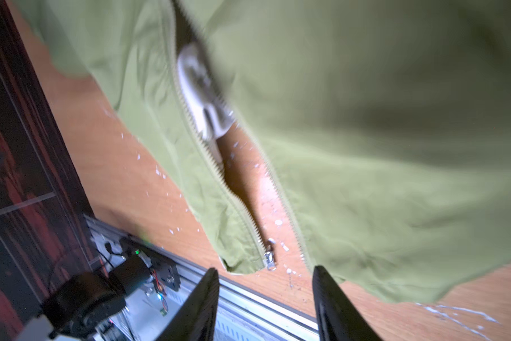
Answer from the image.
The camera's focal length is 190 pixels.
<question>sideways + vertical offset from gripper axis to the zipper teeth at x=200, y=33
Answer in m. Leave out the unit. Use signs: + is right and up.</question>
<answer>[-0.050, 0.110]</answer>
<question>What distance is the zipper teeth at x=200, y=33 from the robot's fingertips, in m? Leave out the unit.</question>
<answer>0.173</answer>
